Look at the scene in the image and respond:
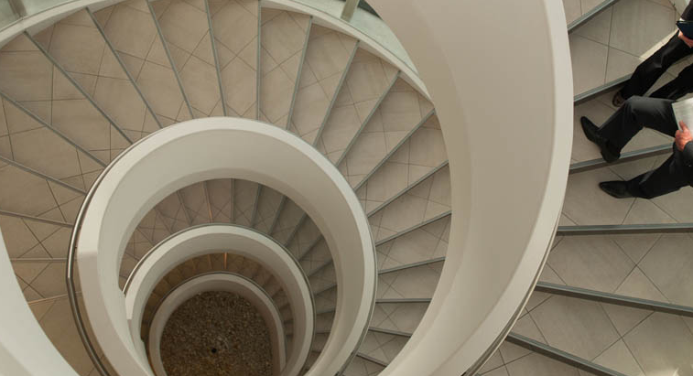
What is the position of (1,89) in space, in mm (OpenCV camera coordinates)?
(-3050, -882, 5367)

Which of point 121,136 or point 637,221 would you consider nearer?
point 637,221

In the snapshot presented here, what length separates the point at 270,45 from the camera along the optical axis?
6759 mm

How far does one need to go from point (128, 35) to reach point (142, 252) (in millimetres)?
3006

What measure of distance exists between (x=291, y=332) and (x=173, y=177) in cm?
508

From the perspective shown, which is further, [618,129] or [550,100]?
[618,129]

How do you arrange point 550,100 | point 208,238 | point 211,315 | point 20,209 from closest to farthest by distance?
point 550,100
point 20,209
point 208,238
point 211,315

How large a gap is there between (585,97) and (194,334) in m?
8.03

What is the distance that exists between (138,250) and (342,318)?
9.41ft

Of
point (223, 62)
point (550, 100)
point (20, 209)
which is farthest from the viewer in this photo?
point (223, 62)

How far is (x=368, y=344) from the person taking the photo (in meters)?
6.70

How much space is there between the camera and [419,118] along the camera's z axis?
6.90 meters

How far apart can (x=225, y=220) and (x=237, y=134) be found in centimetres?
251

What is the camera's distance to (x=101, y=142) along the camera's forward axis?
18.7 feet

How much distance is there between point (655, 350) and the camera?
426cm

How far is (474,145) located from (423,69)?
712 millimetres

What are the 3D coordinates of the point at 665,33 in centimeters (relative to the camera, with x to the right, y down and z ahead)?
(265, -129, 446)

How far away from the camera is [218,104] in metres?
6.42

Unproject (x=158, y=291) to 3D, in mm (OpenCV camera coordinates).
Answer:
(-3052, 1697, 9666)

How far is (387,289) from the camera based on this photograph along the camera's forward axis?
6798 mm

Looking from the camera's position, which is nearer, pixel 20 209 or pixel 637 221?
pixel 637 221

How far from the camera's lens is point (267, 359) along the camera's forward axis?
10236 mm

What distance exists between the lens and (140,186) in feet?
18.0
